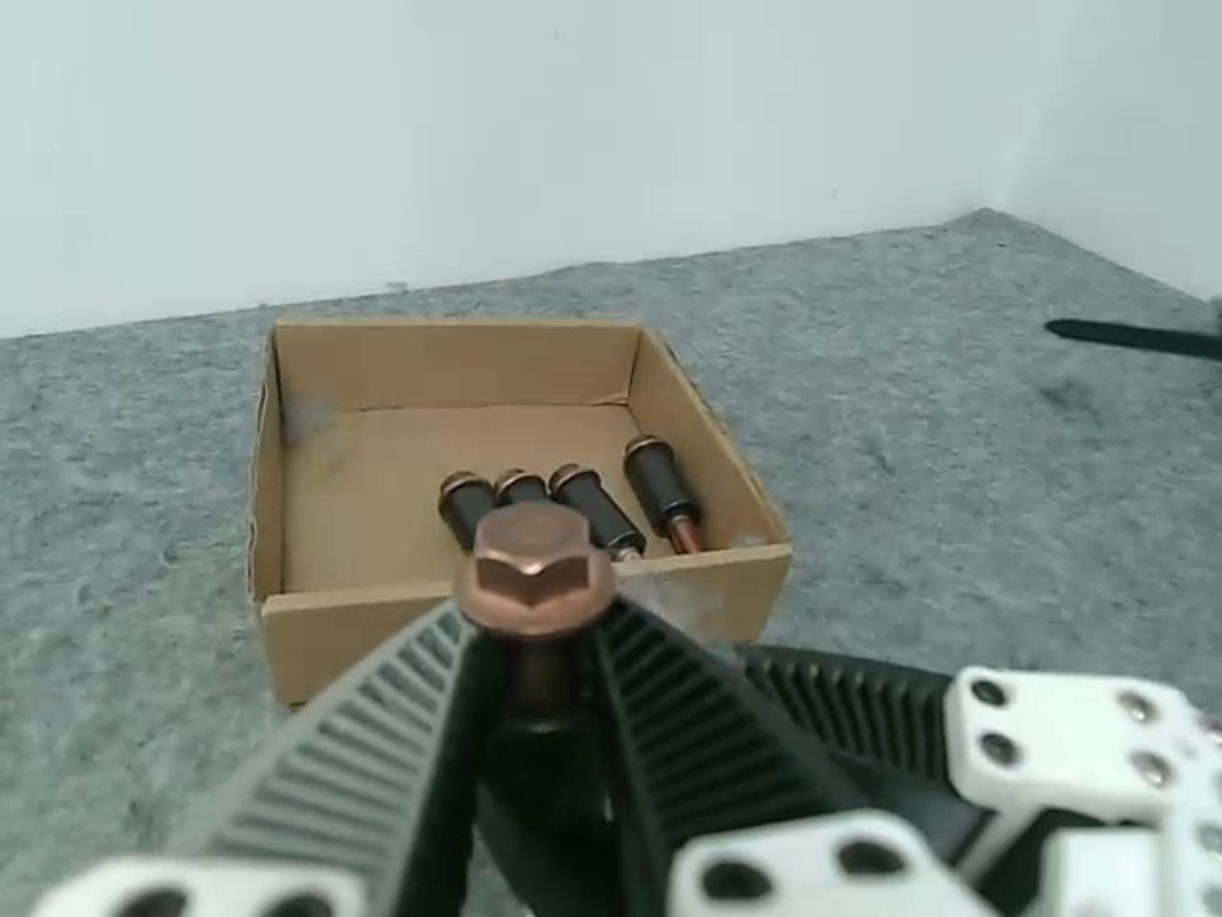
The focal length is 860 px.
Prompt: Hooking the cardboard box at (375, 409) and towing it rightward across the picture would take it which way, toward the centre or away from the centre?
Response: toward the centre

Prompt: Which way should the gripper drift, left or right, to steer clear of the cardboard box at (375, 409)?
Response: right

